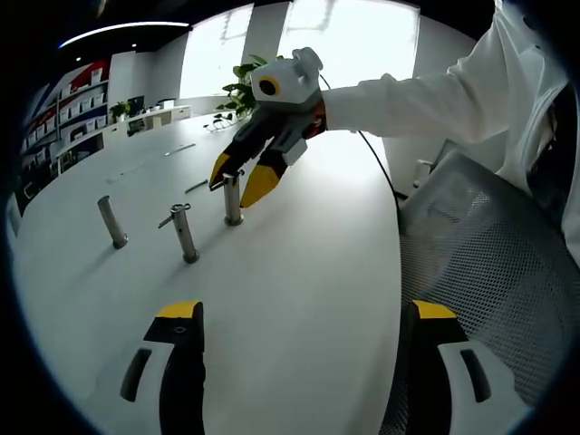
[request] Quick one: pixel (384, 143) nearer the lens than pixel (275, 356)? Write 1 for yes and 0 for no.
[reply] 0
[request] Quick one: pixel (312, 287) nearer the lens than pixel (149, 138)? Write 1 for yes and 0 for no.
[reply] 1
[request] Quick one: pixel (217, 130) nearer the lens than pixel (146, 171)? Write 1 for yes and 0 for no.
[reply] 0
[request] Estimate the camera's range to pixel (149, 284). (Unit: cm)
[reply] approximately 13.9 cm
